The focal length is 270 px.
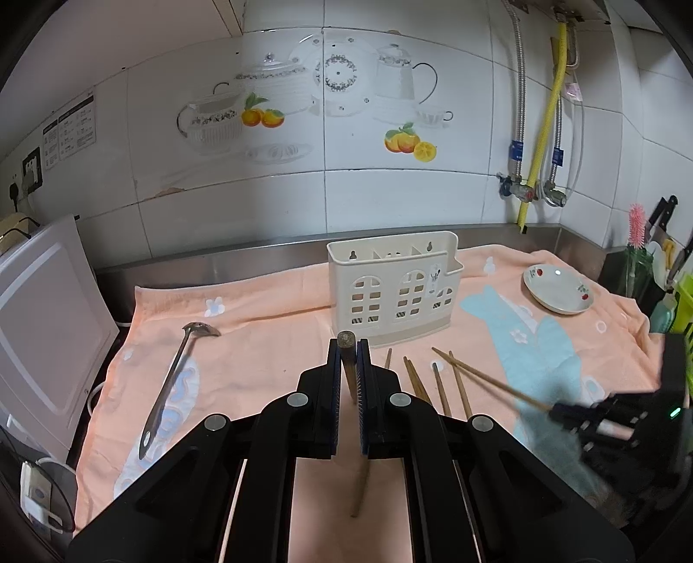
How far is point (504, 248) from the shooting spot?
52.1cm

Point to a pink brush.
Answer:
(636, 224)

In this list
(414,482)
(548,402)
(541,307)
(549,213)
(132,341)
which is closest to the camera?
(414,482)

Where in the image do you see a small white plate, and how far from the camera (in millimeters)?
[556,288], 483 millimeters

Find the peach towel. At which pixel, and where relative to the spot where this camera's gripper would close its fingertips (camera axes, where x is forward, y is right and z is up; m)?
(268, 338), offset (0.260, -0.124, -0.054)

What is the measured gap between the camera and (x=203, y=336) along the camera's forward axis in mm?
371

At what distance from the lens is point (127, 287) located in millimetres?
377

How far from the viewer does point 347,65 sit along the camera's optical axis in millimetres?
315

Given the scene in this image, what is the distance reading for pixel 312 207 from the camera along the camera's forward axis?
427 millimetres

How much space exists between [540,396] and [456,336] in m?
0.171

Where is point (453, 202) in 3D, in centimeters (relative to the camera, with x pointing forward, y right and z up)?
(48.1, 20.5, 15.3)

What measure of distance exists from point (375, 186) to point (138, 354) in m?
0.488

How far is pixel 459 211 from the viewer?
1.625ft

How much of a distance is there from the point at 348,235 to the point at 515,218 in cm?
41.2

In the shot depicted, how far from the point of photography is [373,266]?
1.021ft

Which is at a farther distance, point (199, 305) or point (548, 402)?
point (199, 305)

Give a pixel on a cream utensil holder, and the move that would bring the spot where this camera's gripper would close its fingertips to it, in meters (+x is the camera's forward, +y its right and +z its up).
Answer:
[394, 285], offset (0.202, 0.058, 0.028)

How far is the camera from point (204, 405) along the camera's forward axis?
27.3 centimetres

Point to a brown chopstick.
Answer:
(346, 372)

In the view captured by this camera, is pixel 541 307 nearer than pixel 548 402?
No

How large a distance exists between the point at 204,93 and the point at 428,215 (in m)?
0.449

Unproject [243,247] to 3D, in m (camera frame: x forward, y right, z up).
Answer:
(0.413, -0.174, 0.053)

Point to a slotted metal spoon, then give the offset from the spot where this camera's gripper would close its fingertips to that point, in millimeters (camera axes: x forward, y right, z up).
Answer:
(157, 409), offset (120, -250, -134)
